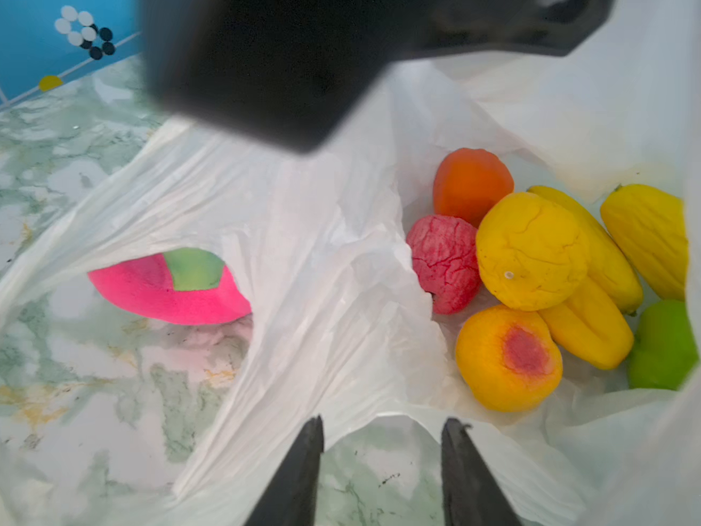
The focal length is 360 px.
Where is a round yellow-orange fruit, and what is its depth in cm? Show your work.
Location: (530, 237)
Edges: (492, 293), (568, 211)
Size in pixels = √((568 - 492)² + (293 - 211)²) = 112 px
Real size ≈ 6.9 cm
Distance from the camera = focal length · real size / size in pixels = 360 · 6.9 / 112 = 22.2 cm
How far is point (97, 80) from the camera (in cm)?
45.1
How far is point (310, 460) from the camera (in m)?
0.08
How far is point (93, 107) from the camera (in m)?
0.42
